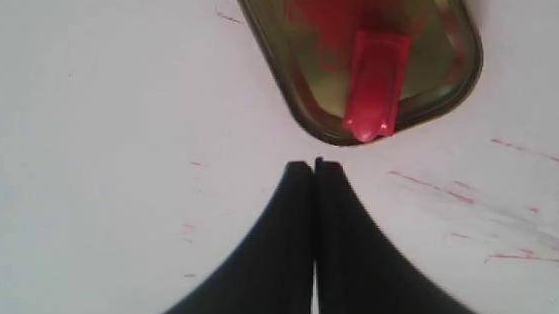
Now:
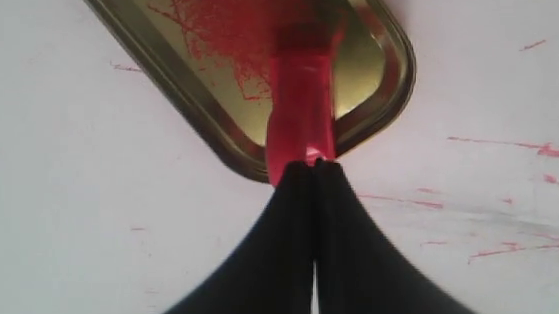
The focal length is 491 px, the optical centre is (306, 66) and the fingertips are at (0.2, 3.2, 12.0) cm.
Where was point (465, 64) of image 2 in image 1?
[523, 75]
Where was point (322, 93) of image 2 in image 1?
[396, 73]
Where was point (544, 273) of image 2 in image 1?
[552, 286]
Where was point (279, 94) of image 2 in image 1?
[359, 63]
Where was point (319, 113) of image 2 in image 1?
[391, 90]
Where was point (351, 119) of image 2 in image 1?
[411, 103]
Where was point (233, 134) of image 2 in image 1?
[304, 95]
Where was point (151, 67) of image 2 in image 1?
[252, 20]
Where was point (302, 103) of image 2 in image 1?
[379, 74]
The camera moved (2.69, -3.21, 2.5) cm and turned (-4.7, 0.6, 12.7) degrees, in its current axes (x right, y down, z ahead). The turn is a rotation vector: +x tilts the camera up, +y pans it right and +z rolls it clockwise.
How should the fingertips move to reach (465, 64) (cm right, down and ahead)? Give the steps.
In image 1: (523, 75)
Lens distortion: small
Corrected for the turn = (523, 75) rotated by (4.7, -0.6, -12.7) degrees = (510, -12)
Parallax in y = -12 - 64 = -76 px
Pixels from centre = -12 - 66 = -78 px
Depth = (focal length · move down - pixels from centre · move ahead) / parallax = (491 · (-3.21) - (-78) · 2.5) / (-76) = (-1576.11 - (-195)) / (-76) = -1381.11 / (-76) = 18.2 cm
Right of the camera = (x - centre x) · depth / focal length = (465 - 306) · 18.2 / 491 = 5.9 cm
Down from the camera = (y - centre y) · depth / focal length = (64 - 66) · 18.2 / 491 = -0.1 cm
Offset = (right, down, depth) - fingertips = (5.9, -0.1, 18.2) - (0.2, 3.2, 12.0) = (5.7, -3.3, 6.2) cm
If I closed now, would that point be between the fingertips? no
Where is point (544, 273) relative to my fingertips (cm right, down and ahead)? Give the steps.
In image 1: (552, 286)
Lens distortion: small
Corrected for the turn = (552, 286) rotated by (4.7, -0.6, -12.7) degrees = (575, 182)
Parallax in y = 182 - 273 = -91 px
Pixels from centre = 182 - 66 = 116 px
Depth = (focal length · move down - pixels from centre · move ahead) / parallax = (491 · (-3.21) - 116 · 2.5) / (-91) = (-1576.11 - 290) / (-91) = -1866.11 / (-91) = 20.5 cm
Right of the camera ≈ 9.8 cm
Down from the camera ≈ 8.5 cm
Offset = (right, down, depth) - fingertips = (9.8, 8.5, 20.5) - (0.2, 3.2, 12.0) = (9.6, 5.3, 8.5) cm
If I closed now, would that point be between the fingertips? no
